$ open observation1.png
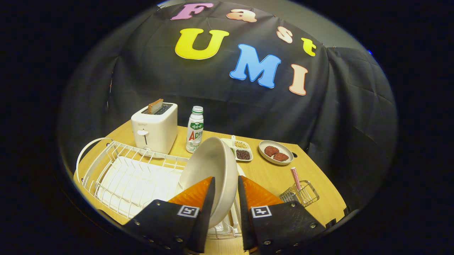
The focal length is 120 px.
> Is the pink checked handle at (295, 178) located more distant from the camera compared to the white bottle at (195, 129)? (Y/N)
N
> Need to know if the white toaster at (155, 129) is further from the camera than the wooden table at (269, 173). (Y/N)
N
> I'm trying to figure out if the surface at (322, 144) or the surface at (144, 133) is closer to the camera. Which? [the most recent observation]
It's the surface at (144, 133).
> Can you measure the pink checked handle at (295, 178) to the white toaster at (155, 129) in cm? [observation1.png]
Roughly 41.3 cm in a straight line.
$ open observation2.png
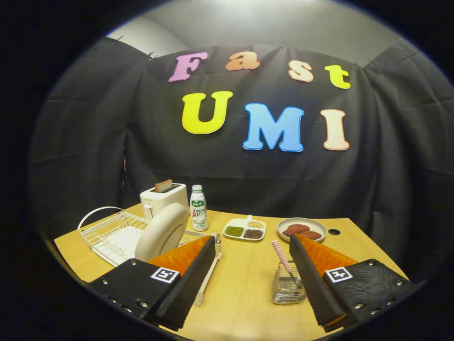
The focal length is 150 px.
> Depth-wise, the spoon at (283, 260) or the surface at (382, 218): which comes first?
Looks like the spoon at (283, 260).
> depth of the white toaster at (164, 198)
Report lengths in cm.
Maybe 49.0 cm.
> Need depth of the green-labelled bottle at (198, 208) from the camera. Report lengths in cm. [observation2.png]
It's roughly 52.3 cm from the lens.
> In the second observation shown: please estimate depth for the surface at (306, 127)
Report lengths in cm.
Estimated at 74.4 cm.
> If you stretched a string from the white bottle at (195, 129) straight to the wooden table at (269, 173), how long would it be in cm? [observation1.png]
~34.3 cm
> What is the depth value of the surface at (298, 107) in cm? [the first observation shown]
Somewhere near 77.6 cm.
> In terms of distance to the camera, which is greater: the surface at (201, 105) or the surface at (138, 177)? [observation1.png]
The surface at (201, 105) is further.
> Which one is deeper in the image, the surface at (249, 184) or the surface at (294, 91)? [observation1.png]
That's the surface at (294, 91).
